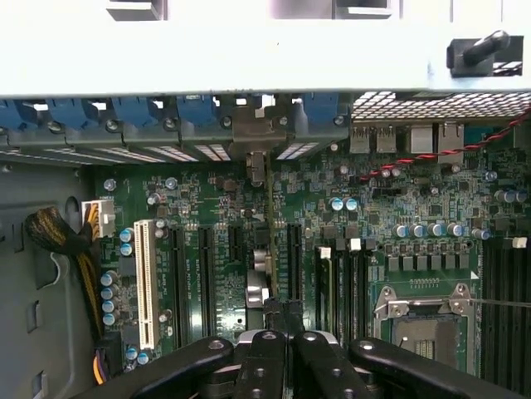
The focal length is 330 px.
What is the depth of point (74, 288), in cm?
20.5
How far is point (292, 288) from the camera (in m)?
0.230
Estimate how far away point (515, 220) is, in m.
0.233
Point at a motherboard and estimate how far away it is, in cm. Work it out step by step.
Pixel: (377, 253)
Edge pixels: (102, 246), (483, 253)
Span in the image = √((483 - 102)² + (253 - 246)²) = 381 px
Real span ≈ 27.4 cm
Depth = focal length · real span / span in the image = 330 · 27.4 / 381 = 23.7 cm
